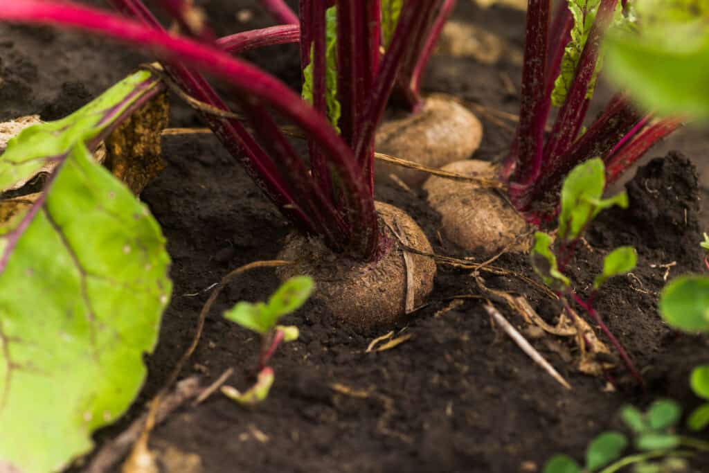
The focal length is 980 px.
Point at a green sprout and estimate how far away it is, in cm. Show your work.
Position in the image: (569, 237)
Endpoints: (576, 167), (640, 381)
Size in pixels = √((640 − 576)² + (381 − 167)²) = 223 px
Real size ≈ 9.2 cm
Distance from the camera = focal length × real size / size in pixels = 980 × 9.2 / 223 = 40.4 cm
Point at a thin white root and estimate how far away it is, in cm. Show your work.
Position in the image: (525, 345)
Endpoints: (485, 304), (570, 389)
Size in pixels = √((570 − 485)² + (389 − 304)²) = 120 px
Real size ≈ 5.1 cm
Distance from the camera = focal length × real size / size in pixels = 980 × 5.1 / 120 = 41.6 cm
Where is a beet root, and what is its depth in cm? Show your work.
Position in the image: (366, 278)
Endpoints: (280, 277), (435, 269)
Size in pixels = √((435 − 280)² + (277 − 269)²) = 155 px
Real size ≈ 7.5 cm
Distance from the camera = focal length × real size / size in pixels = 980 × 7.5 / 155 = 47.4 cm
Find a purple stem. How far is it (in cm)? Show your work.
Position in the image: (580, 153)
Endpoints: (523, 210), (632, 106)
Size in pixels = √((632 − 523)² + (210 − 106)²) = 151 px
Real size ≈ 7.5 cm
Distance from the camera = focal length × real size / size in pixels = 980 × 7.5 / 151 = 48.7 cm
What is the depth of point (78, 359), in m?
0.378
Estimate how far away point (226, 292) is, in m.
0.484
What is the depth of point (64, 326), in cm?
38.0
